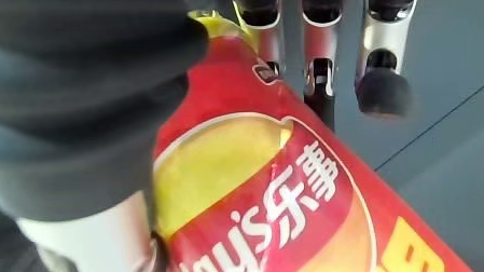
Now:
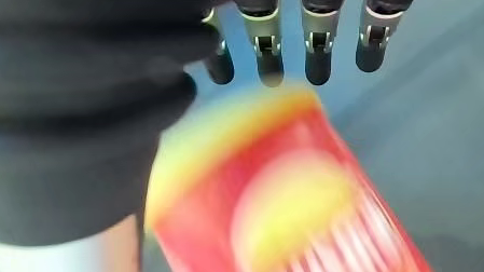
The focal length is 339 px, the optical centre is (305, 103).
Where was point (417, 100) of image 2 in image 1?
out of view
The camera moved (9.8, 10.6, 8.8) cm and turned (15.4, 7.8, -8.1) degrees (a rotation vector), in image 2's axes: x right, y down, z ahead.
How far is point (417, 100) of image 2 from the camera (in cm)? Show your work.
Same point in image 1: out of view, so can't triangulate
Depth ≈ 29.5 cm
